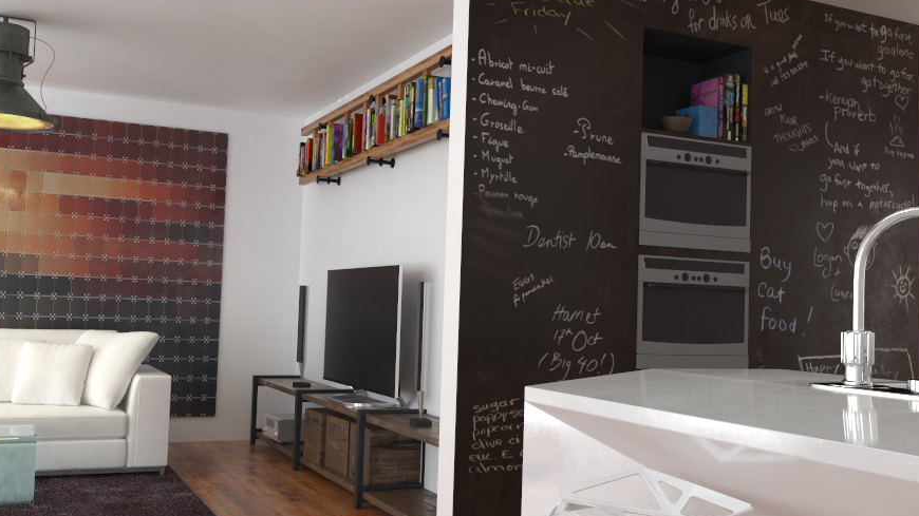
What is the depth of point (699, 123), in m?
4.02
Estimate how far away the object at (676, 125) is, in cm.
398.2
